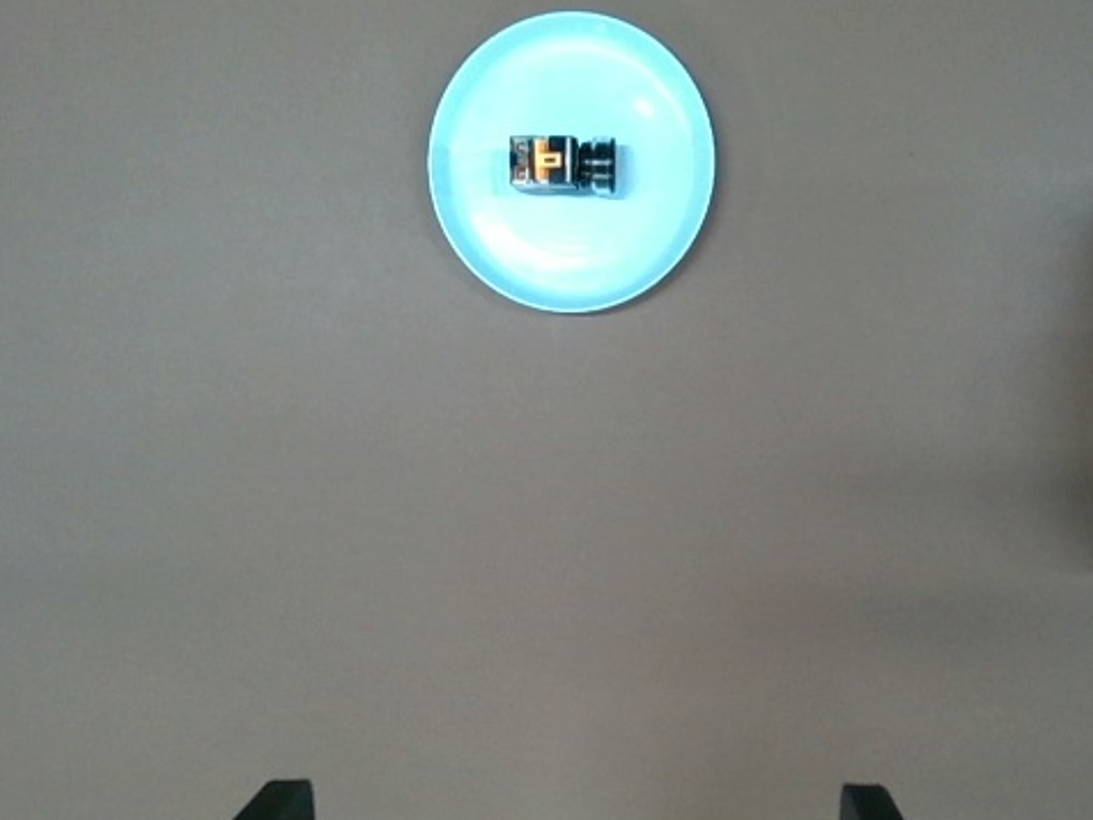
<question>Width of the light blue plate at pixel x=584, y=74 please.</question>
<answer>Around 18.2 centimetres, I'd say.</answer>
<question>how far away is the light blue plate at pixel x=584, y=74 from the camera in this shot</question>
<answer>Around 56.9 centimetres.</answer>
